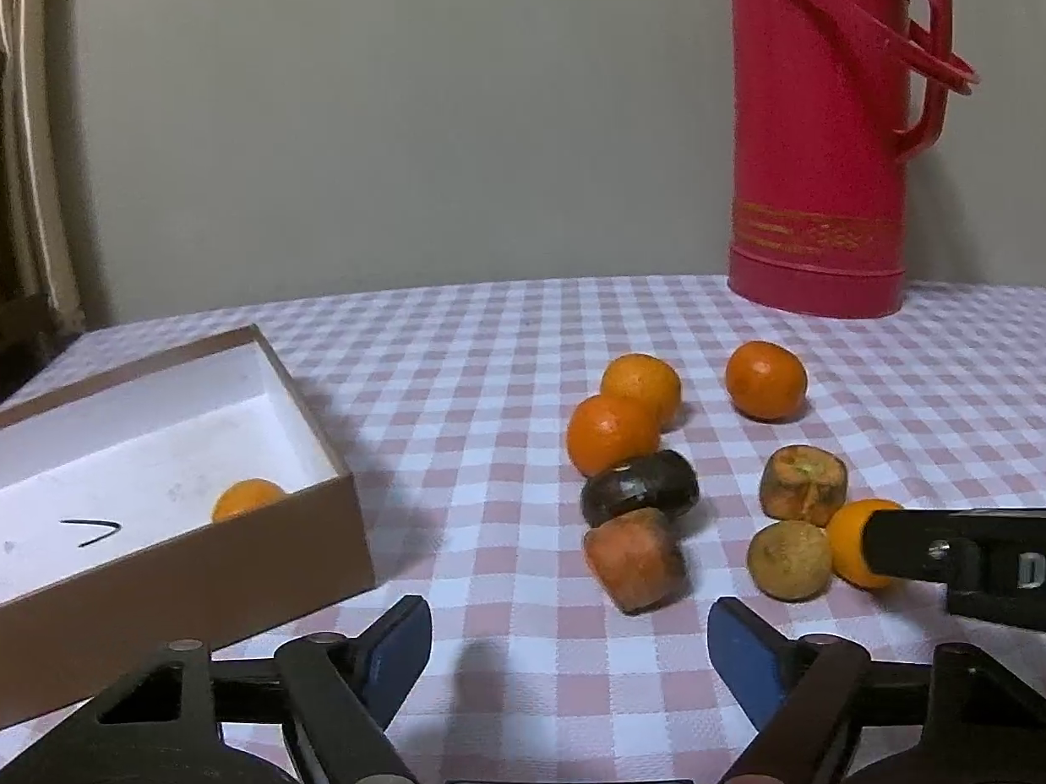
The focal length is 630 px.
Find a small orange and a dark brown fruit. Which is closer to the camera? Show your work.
Small orange: pixel (610, 431), depth: about 24.9 cm
Dark brown fruit: pixel (661, 480), depth: about 21.4 cm
Compare the depths: 21.4 < 24.9
Closer: dark brown fruit
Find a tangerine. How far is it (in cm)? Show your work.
Pixel: (643, 378)
Endpoints: (610, 363), (680, 406)
Apparent size = sqrt((680 - 610)^2 + (406 - 363)^2) = 82 px
Actual size: about 3.8 cm
Depth = focal length * actual size / apparent size = 630 * 3.8 / 82 = 29.2 cm
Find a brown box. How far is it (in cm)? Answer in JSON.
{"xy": [149, 434], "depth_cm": 31.5}
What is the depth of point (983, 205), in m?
0.53
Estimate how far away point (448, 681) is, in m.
0.17
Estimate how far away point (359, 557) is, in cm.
20.4
